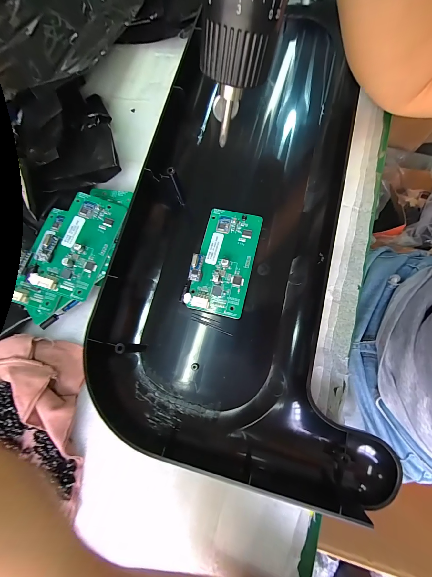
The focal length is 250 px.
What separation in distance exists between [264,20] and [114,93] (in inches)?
10.24

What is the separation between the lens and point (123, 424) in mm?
170

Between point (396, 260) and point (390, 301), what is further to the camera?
point (396, 260)

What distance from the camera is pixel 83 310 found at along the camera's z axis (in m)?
0.227

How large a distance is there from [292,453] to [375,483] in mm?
54

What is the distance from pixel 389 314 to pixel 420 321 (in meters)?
0.043

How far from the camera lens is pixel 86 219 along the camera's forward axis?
0.229 m

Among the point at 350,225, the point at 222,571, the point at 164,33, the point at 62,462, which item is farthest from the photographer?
the point at 164,33

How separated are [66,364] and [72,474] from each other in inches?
3.33

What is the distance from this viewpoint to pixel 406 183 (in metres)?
0.906

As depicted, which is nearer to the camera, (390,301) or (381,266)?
(390,301)

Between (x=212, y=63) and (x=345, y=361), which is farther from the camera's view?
(x=345, y=361)

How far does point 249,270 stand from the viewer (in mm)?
217

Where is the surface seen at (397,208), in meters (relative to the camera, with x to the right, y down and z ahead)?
(0.642, -0.283, 0.893)

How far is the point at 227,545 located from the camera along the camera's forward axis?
0.602ft

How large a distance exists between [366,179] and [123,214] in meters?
0.235

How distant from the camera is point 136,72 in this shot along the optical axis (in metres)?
0.289

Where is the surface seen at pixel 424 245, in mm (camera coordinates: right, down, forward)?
(686, -140, 832)

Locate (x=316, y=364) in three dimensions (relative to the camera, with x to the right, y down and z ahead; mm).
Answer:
(80, 61, 203)

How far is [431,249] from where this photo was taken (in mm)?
808

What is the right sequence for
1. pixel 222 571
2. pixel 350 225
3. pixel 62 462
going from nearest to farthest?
pixel 222 571
pixel 62 462
pixel 350 225

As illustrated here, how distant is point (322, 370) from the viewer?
201 mm

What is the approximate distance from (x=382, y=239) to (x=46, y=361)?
98.3 centimetres
